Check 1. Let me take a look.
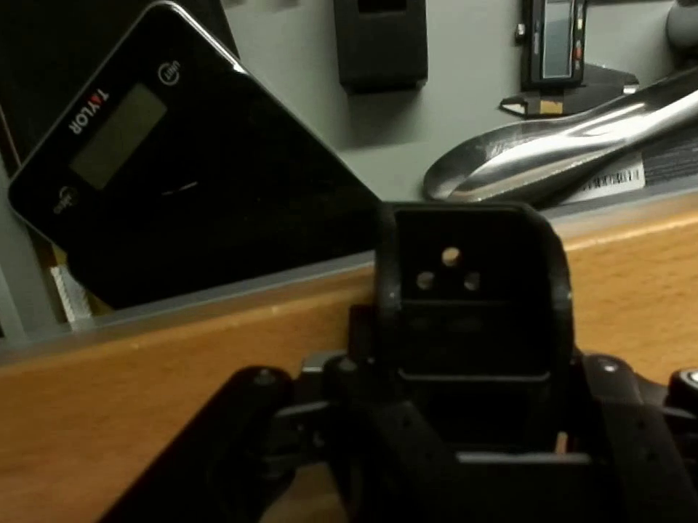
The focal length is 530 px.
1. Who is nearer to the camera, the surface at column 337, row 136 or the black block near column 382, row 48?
The nearer one is the black block near column 382, row 48.
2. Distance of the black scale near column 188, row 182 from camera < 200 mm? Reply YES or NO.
NO
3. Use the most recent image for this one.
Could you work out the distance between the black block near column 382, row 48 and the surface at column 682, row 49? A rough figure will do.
They're about 168 mm apart.
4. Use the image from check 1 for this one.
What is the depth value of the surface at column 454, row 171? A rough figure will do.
It's about 295 mm away.
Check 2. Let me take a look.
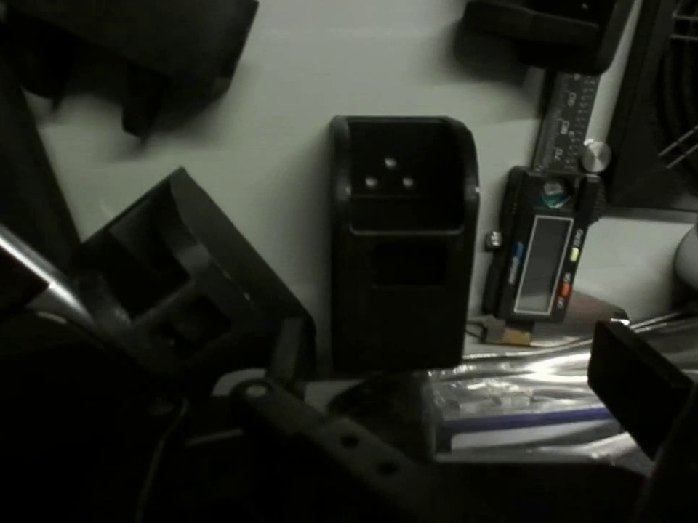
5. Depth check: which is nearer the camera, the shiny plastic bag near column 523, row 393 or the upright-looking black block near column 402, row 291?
The closer one is the upright-looking black block.
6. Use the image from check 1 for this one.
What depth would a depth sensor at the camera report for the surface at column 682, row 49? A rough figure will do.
The surface at column 682, row 49 sits about 294 mm away.
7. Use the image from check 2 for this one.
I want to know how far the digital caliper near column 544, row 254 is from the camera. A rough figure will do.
204 mm, roughly.
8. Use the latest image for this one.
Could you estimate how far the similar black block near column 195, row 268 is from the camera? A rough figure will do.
It's about 167 mm away.
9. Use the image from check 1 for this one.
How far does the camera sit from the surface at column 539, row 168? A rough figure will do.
Looks like 270 mm.
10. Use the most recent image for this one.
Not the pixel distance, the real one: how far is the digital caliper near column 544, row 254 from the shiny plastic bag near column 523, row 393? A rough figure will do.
roughly 57 mm
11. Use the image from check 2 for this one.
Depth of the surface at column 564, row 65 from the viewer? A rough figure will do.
Maybe 174 mm.
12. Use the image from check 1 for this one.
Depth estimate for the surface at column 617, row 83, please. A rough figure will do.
Close to 300 mm.
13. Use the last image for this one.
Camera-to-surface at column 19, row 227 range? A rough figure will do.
It's about 180 mm away.
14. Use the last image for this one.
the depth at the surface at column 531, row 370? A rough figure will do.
It's 222 mm away.
